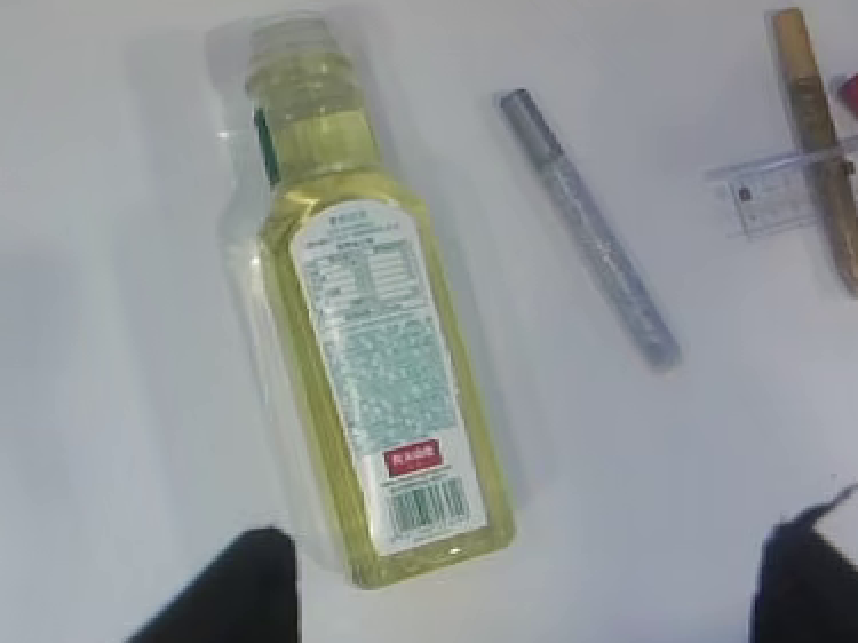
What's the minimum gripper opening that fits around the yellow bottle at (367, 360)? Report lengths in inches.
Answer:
Around 2.3 inches.
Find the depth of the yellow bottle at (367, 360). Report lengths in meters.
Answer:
Around 0.374 meters.
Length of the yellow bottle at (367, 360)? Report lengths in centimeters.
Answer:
Around 20.1 centimeters.
